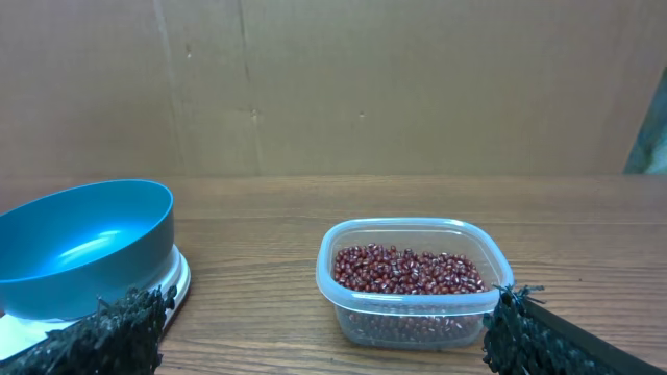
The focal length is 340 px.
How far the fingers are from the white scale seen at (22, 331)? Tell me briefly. 13.4 inches in a straight line.
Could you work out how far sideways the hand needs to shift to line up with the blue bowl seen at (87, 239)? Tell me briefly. Something like 10.7 inches to the left.
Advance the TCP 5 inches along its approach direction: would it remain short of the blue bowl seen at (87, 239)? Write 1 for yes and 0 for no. 1
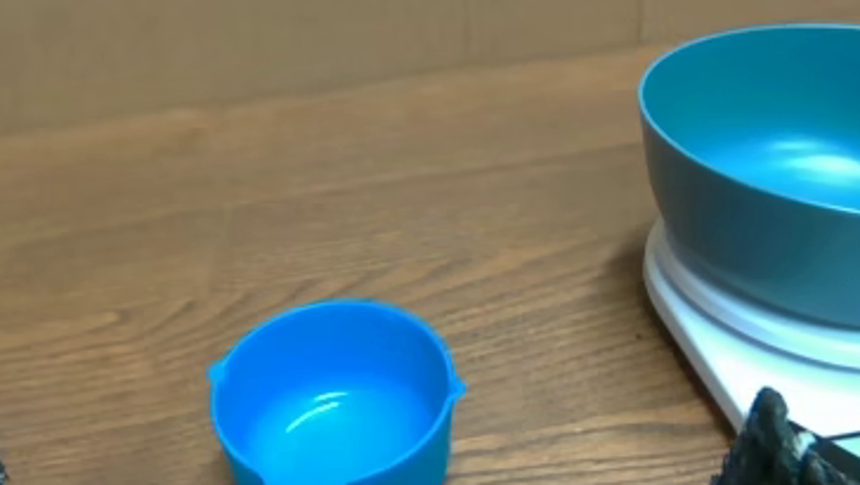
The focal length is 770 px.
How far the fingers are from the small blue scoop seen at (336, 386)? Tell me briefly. 9.0 inches in a straight line.
